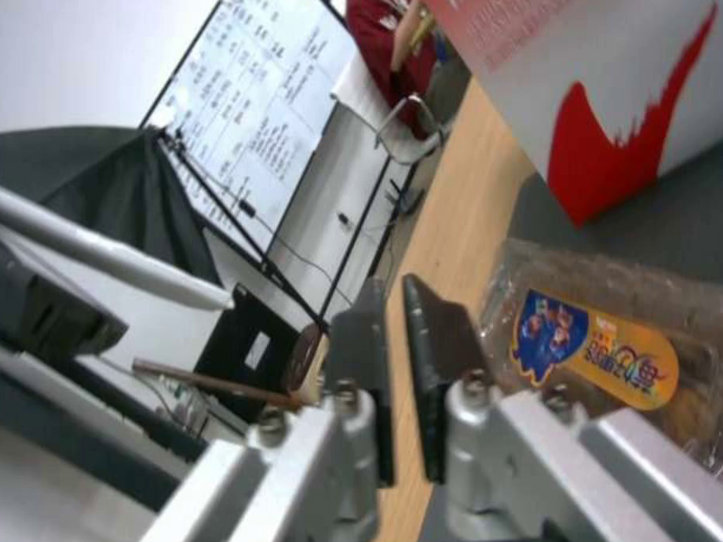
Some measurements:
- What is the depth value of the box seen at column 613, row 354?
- 9.4in
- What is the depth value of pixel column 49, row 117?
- 79.4in
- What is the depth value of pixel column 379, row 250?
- 117.0in
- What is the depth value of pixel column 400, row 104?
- 69.3in
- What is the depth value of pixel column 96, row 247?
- 34.5in
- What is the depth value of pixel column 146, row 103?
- 87.3in
